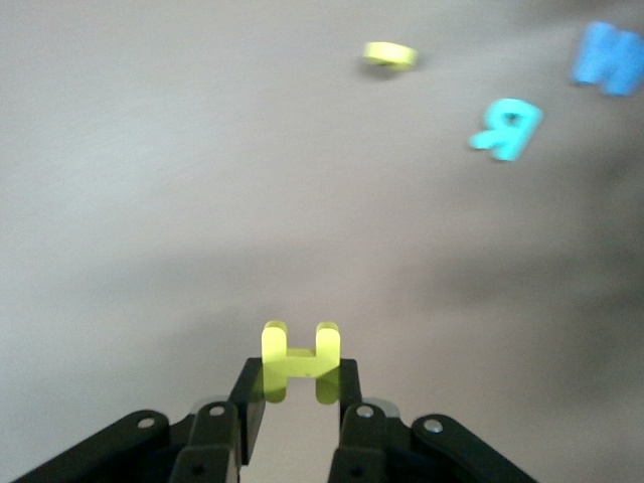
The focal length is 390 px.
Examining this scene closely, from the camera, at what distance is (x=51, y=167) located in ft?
0.919

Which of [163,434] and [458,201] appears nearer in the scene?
[163,434]

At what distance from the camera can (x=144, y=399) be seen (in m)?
0.318

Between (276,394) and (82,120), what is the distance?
0.241 metres

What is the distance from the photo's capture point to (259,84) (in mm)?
251

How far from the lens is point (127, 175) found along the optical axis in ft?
0.902

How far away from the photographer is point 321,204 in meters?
0.265

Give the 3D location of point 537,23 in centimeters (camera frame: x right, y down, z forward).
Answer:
(12.4, -13.0, 22.6)

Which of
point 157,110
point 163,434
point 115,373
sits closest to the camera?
point 163,434

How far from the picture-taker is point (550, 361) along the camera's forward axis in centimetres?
27.2

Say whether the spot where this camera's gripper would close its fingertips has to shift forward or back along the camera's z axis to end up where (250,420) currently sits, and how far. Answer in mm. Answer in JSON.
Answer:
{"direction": "back", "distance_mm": 34}

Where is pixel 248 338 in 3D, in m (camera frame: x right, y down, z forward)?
(-0.058, 0.070, 0.294)

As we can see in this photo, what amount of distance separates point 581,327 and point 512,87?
16.7 centimetres

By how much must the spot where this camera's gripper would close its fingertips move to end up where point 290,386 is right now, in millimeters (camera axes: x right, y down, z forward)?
(-16, 46, 134)

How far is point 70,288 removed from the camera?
30.1 cm

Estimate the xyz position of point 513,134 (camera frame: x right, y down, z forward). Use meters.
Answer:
(0.114, -0.067, 0.235)

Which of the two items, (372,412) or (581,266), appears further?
(581,266)

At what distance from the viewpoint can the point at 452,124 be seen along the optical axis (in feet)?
0.799

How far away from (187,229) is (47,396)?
0.663 ft

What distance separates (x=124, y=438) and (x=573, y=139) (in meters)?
0.273

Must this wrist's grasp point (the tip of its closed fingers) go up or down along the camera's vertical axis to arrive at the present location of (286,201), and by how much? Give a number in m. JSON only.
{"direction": "up", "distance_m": 0.092}

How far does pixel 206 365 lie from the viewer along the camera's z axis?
30.4cm

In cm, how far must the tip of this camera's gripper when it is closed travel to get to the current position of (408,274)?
13.2

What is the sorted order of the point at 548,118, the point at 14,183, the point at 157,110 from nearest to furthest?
the point at 548,118, the point at 157,110, the point at 14,183

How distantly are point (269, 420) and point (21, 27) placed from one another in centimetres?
32.8

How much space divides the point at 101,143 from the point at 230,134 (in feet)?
0.312

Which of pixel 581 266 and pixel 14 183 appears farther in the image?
pixel 14 183
